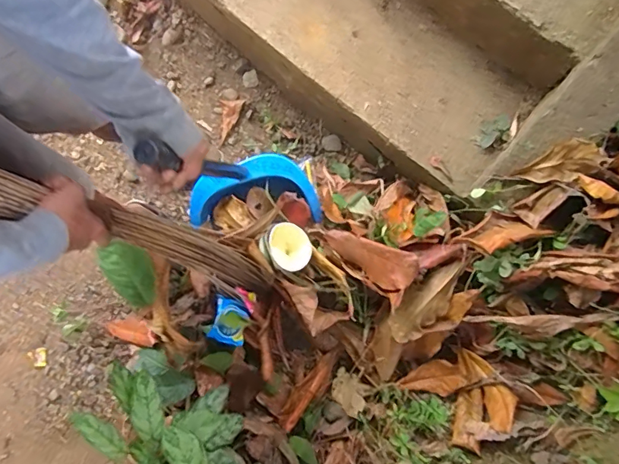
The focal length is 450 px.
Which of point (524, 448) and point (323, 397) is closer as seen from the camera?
point (524, 448)

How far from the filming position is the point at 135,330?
107.9 cm

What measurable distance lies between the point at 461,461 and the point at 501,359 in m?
0.236

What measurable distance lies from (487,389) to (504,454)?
130 mm

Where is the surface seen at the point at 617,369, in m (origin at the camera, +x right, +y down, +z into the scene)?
(0.569, 0.254, 0.839)

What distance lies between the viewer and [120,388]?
0.730 meters

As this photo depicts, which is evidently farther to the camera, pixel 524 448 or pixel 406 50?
pixel 406 50

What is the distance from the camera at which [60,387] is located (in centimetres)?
110.7

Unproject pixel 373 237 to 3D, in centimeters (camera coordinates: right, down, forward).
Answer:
(13.3, 1.0, 94.1)

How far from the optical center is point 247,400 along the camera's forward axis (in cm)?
104.8

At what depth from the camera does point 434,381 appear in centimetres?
103.9

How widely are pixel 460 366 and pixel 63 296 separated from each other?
3.209 ft

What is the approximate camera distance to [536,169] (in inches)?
34.39

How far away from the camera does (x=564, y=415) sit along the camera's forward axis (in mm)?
886

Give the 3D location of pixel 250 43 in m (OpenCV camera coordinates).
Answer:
(-0.143, -0.455, 1.095)

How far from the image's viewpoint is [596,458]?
84.6 cm

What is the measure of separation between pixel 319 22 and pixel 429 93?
297mm

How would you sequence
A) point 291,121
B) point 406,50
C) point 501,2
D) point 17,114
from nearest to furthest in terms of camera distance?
point 17,114, point 501,2, point 406,50, point 291,121

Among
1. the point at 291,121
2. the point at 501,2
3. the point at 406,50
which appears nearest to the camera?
the point at 501,2

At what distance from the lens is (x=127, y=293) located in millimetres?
1021

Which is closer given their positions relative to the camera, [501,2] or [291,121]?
[501,2]

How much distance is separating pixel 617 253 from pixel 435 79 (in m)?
0.509

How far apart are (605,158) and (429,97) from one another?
0.366 m
